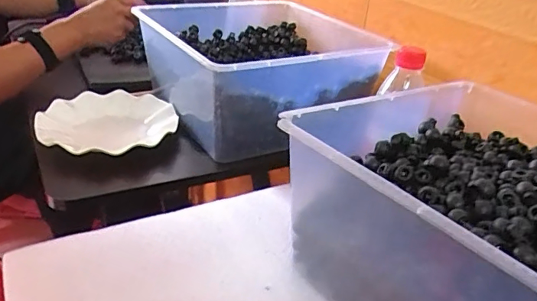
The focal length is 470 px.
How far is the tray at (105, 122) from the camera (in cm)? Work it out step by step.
Endpoints: (33, 123), (178, 122)
True span ≈ 20.3 cm
Apparent span = √((178 - 33)² + (123 - 122)²) = 145 px
Depth = focal length × true span / apparent span = 470 × 20.3 / 145 = 65.8 cm
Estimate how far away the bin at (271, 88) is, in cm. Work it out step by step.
Endpoints: (146, 56), (394, 47)
True span ≈ 38.5 cm
Apparent span = √((394 - 146)² + (56 - 47)²) = 248 px
Depth = focal length × true span / apparent span = 470 × 38.5 / 248 = 73.0 cm
